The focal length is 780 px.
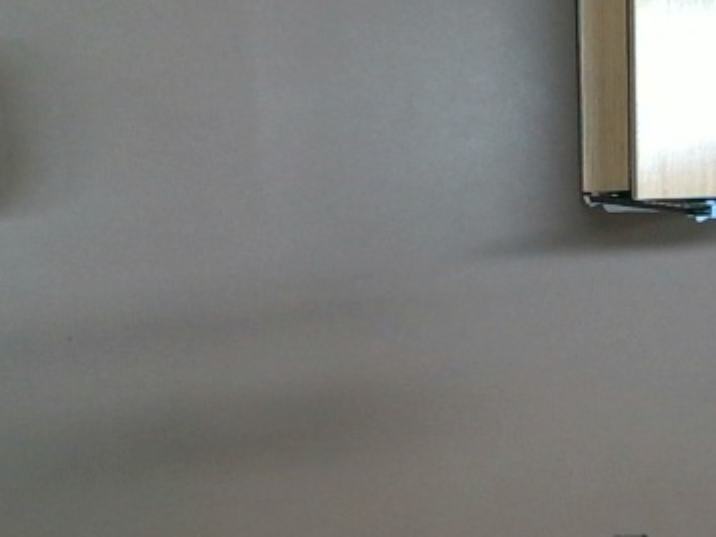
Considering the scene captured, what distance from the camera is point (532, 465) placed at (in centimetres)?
63.9

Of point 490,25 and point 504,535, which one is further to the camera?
point 504,535

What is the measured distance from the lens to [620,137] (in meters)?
0.575

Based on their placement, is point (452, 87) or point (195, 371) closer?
point (452, 87)

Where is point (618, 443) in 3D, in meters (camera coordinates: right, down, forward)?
(0.219, 0.148, 0.631)

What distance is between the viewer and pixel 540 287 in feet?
2.036

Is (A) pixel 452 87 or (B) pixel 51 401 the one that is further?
(B) pixel 51 401

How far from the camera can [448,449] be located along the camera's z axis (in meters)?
0.642

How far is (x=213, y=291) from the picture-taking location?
0.641m

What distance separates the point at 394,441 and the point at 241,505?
139mm

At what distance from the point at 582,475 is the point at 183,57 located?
0.471 m

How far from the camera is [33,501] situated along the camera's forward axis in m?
0.674

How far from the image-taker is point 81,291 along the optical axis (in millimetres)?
649

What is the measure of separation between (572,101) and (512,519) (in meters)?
0.352

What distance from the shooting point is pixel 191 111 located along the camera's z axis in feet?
2.051

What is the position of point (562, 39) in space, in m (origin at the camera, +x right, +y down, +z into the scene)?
(0.162, -0.182, 0.596)

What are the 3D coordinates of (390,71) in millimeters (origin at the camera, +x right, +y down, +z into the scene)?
(26, -156, 609)

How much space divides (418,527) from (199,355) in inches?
9.17

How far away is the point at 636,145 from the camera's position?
45.8 cm

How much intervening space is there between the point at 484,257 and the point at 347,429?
18.2 centimetres

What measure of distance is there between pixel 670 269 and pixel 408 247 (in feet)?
0.709
